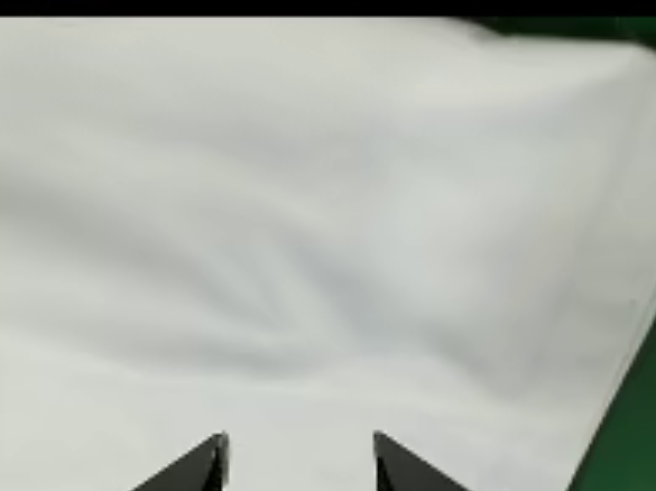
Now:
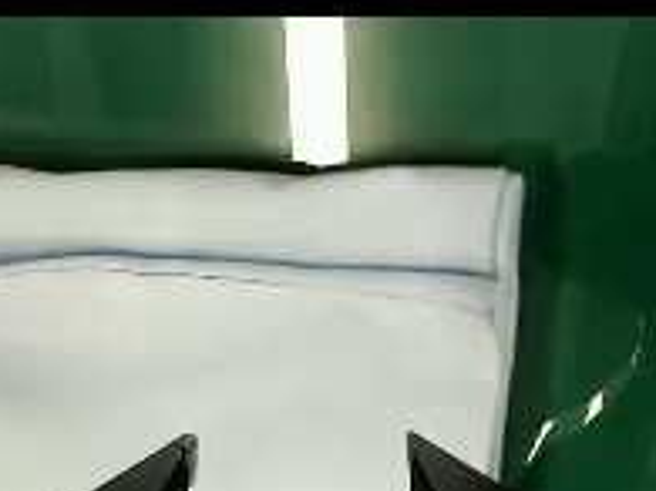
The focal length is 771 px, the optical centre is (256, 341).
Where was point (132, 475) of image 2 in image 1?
on the gripper
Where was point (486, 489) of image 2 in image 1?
on the gripper
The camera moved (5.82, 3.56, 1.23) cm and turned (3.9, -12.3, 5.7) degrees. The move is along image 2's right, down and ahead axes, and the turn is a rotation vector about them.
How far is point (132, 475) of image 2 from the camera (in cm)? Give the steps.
In image 1: it moves with the camera, so can't triangulate
Depth by eye: about 14.1 cm
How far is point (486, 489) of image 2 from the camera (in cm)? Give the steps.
In image 1: it moves with the camera, so can't triangulate
Depth by eye: about 13.8 cm
